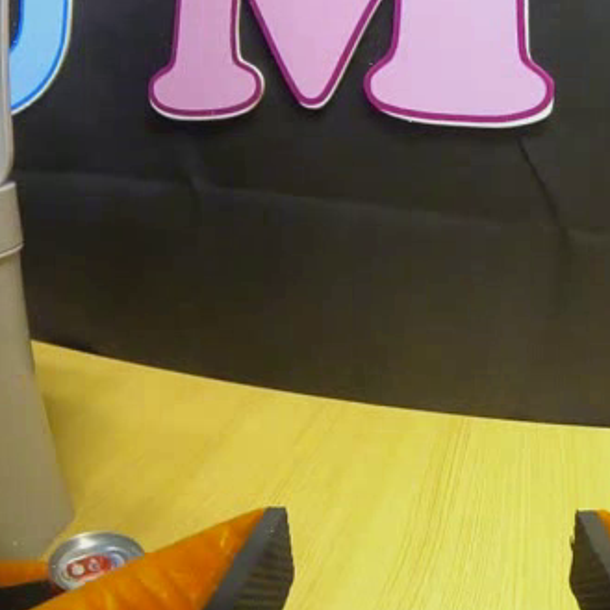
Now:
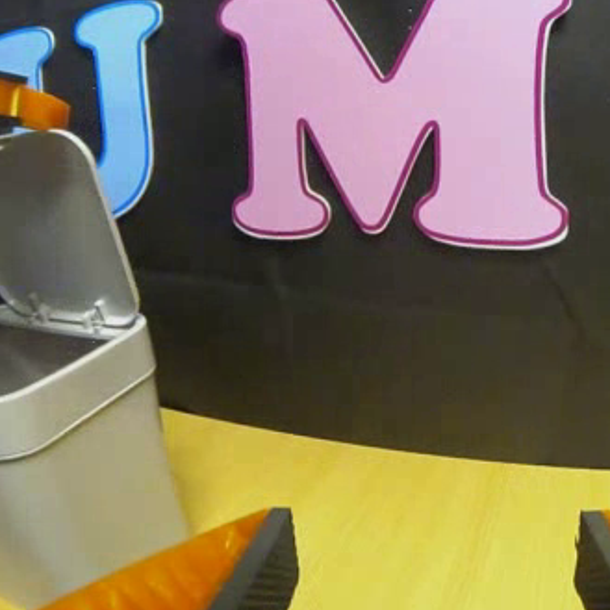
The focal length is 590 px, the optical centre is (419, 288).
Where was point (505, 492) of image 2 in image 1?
[469, 450]
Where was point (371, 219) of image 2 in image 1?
[312, 91]
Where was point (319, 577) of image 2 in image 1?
hidden
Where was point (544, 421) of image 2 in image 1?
[516, 361]
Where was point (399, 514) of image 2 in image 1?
[333, 473]
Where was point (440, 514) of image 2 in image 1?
[385, 474]
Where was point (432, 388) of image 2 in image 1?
[379, 315]
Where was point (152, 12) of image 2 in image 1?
out of view
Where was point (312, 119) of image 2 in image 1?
out of view
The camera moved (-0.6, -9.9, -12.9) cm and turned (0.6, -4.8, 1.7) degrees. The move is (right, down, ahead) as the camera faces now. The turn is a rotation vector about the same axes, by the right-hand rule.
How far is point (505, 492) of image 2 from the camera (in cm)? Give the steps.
In image 1: (469, 450)
Lens distortion: too large to triangulate
Depth ≈ 67.5 cm
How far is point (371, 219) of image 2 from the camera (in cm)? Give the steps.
In image 1: (312, 91)
Lens distortion: too large to triangulate
Depth ≈ 61.1 cm
